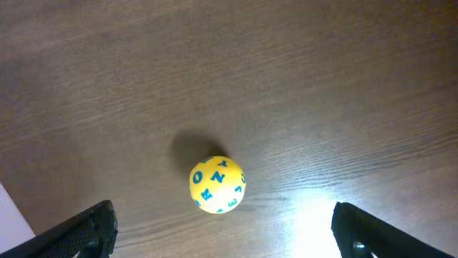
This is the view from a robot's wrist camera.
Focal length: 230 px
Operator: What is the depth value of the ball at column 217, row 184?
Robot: 9.7 inches.
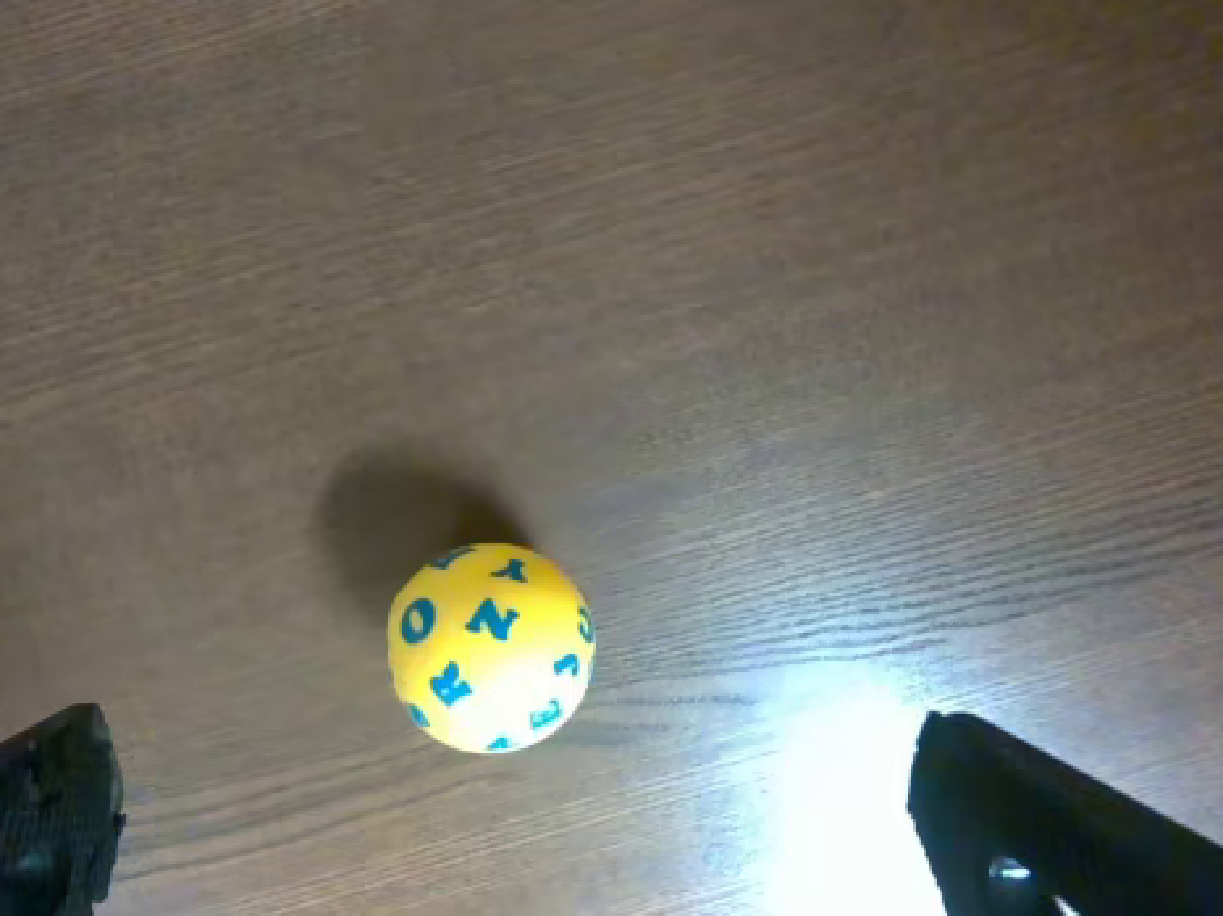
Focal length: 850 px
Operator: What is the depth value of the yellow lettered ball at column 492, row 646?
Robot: 9.7 inches.
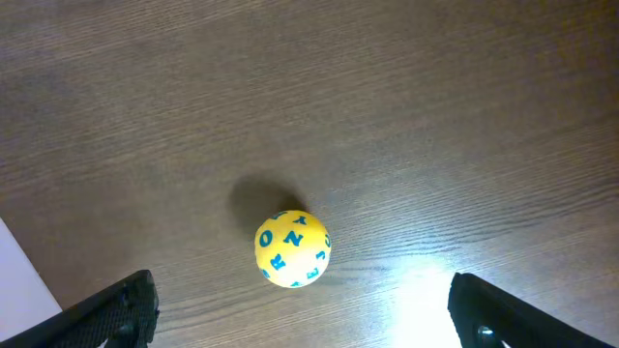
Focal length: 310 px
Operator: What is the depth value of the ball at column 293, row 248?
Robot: 9.6 inches.
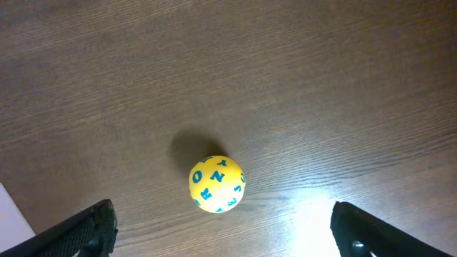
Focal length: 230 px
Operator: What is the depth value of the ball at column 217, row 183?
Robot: 9.7 inches.
